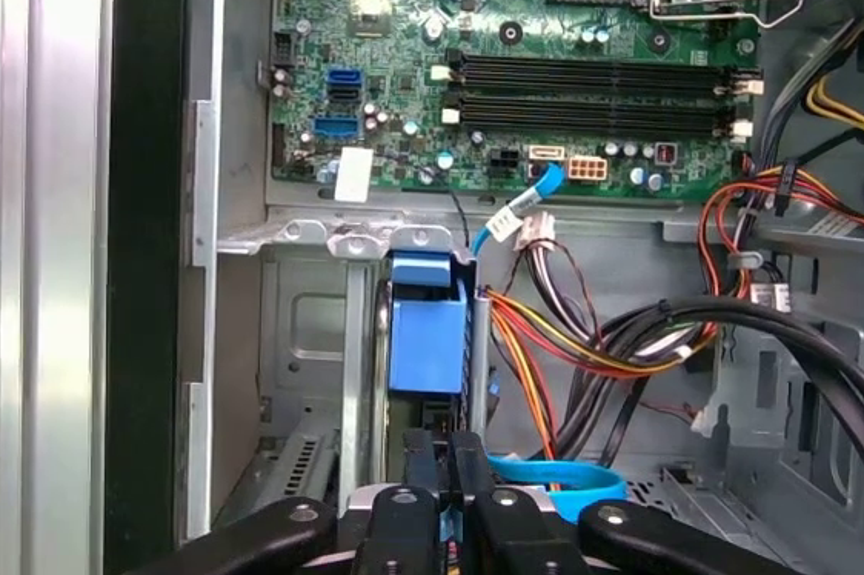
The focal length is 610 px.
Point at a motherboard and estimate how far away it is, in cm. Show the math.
Location: (468, 34)
Opposite edges: (277, 4), (754, 23)
Apparent size = sqrt((754 - 277)^2 + (23 - 4)^2) = 477 px
Physical size: about 24.0 cm
Depth = focal length * physical size / apparent size = 610 * 24.0 / 477 = 30.7 cm
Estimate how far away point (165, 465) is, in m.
0.160
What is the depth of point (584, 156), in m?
0.307
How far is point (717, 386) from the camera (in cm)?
26.8
